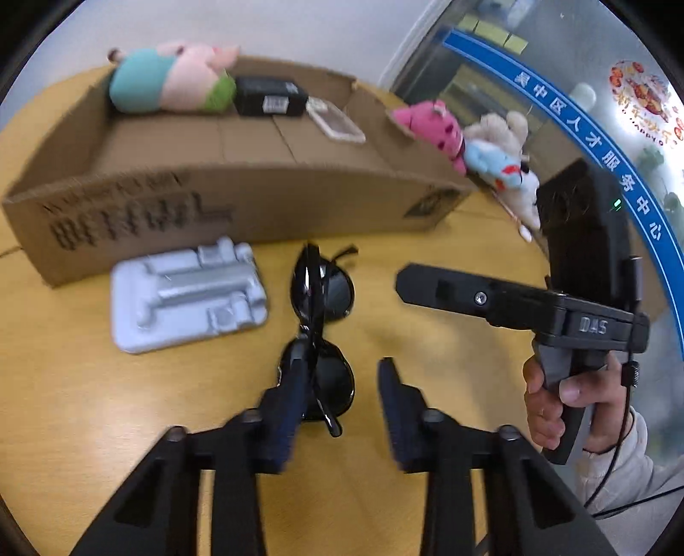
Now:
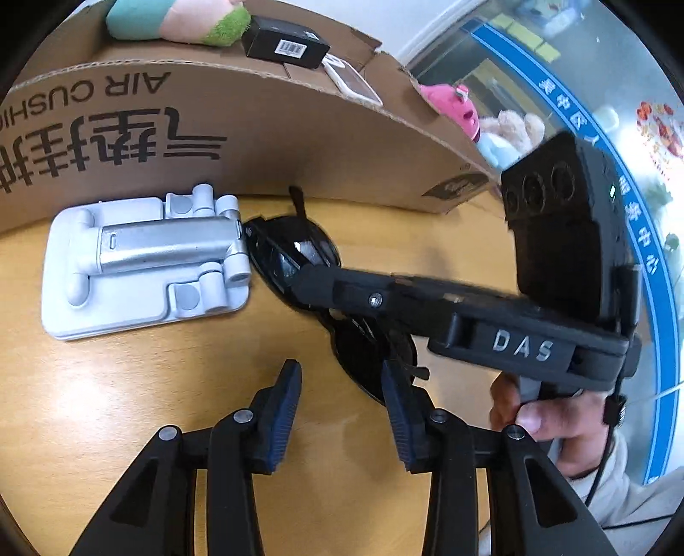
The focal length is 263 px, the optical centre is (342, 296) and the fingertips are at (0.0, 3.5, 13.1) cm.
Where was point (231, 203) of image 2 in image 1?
[246, 248]
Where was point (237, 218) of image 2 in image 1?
[252, 259]
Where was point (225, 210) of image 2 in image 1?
[242, 254]
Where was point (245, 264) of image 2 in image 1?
[262, 292]
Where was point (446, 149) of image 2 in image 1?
[413, 180]
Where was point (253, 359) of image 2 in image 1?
[275, 359]
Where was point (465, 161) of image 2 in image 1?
[432, 183]
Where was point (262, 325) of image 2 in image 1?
[281, 334]
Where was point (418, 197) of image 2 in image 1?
[401, 219]
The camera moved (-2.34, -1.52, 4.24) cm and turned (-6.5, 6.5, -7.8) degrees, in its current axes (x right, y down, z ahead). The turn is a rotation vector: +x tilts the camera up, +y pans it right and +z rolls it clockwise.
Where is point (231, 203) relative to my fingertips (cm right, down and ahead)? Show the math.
In image 1: (246, 248)
Lens distortion: too large to triangulate
Depth by eye: about 11.6 cm
Right of the camera: about -5.5 cm
Down from the camera: about -4.6 cm
From the fingertips = (right, down, depth) - fingertips = (-5.5, -4.6, 11.6) - (0.0, 3.5, 13.1) = (-5.5, -8.1, -1.5) cm
Between the fingers? no
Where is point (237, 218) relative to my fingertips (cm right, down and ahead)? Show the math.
In image 1: (252, 259)
Lens distortion: too large to triangulate
Depth by eye: about 11.5 cm
Right of the camera: about -5.0 cm
Down from the camera: about -3.7 cm
From the fingertips = (right, down, depth) - fingertips = (-5.0, -3.7, 11.5) - (0.0, 3.5, 13.1) = (-5.0, -7.2, -1.6) cm
Between the fingers? no
